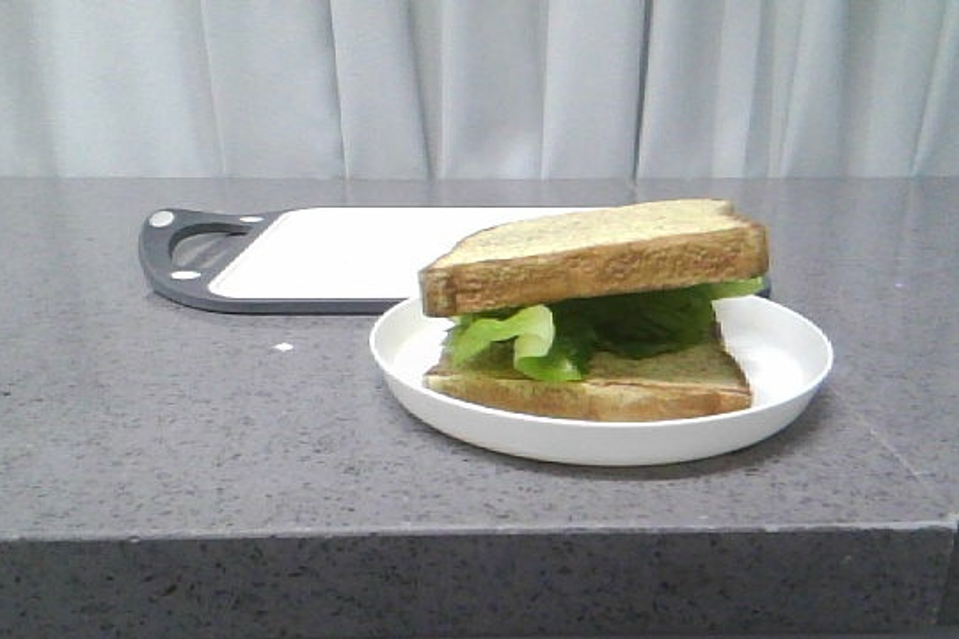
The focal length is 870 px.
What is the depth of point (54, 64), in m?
0.83
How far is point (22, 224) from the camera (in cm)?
85.5
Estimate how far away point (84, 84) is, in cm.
82.2
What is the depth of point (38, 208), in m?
0.85
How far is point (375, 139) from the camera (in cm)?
82.5
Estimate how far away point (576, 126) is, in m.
0.83
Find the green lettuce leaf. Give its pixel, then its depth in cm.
(684, 323), 34.0 cm
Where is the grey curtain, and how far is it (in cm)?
(18, 89), 81.6 cm
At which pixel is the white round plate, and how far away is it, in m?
(780, 348), 0.376 m
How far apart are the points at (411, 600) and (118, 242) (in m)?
0.74
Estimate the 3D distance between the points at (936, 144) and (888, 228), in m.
0.09
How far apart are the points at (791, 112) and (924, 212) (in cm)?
17.0
